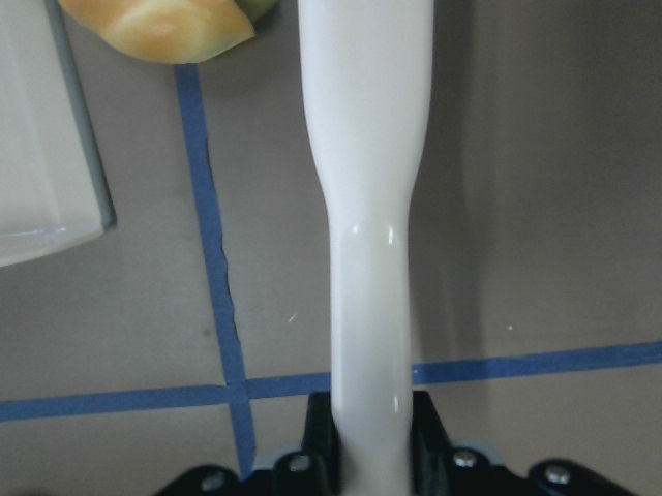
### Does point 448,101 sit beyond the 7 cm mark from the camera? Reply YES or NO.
YES

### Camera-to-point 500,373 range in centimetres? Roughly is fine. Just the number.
20

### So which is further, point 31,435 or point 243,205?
point 31,435

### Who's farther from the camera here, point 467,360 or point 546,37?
point 467,360

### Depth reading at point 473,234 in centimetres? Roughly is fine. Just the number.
19

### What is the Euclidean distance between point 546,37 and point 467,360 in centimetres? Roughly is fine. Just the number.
13

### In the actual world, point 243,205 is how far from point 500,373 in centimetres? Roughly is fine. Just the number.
13

